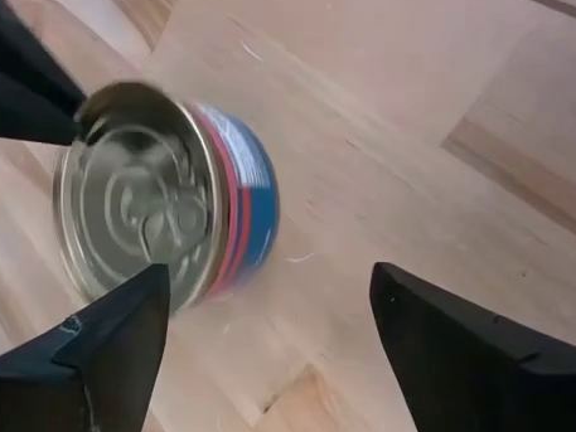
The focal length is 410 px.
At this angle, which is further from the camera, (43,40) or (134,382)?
(43,40)

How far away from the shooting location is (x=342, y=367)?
150mm

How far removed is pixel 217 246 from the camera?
0.405 feet

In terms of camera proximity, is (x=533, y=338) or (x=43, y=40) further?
(x=43, y=40)

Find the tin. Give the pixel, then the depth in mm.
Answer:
(170, 205), 130 mm

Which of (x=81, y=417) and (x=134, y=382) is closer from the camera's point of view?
(x=81, y=417)

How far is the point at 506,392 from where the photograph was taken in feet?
0.218

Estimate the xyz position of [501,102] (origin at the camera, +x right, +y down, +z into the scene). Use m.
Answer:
(0.060, -0.032, 0.123)

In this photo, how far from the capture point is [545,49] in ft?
0.388

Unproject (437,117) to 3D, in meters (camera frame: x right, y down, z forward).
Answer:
(0.045, -0.030, 0.131)

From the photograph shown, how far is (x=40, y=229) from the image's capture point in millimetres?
237

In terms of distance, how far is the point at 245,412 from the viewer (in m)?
0.171

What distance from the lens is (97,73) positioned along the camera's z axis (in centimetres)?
20.6

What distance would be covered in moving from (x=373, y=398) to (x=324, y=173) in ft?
0.262

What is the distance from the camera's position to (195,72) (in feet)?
0.572

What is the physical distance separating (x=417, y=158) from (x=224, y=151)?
0.061 metres

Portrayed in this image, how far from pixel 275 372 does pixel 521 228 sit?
99 mm
